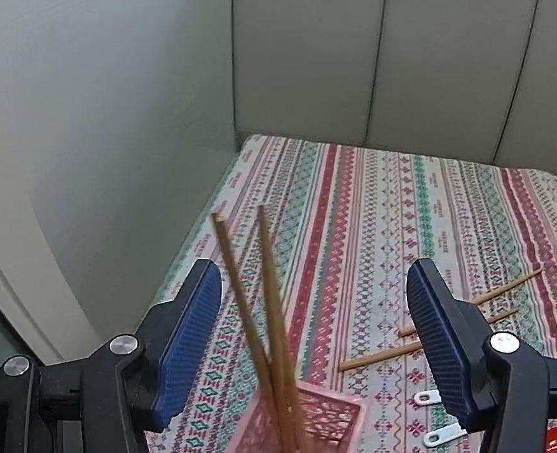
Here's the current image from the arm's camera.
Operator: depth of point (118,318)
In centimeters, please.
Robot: About 68.8 cm.
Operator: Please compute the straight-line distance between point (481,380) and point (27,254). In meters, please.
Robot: About 0.330 m.
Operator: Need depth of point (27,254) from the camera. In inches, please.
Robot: About 11.1 in.
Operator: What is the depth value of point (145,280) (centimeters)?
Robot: About 78.5 cm.
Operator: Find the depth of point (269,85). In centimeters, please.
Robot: About 106.4 cm.
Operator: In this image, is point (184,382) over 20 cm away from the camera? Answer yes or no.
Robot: No.
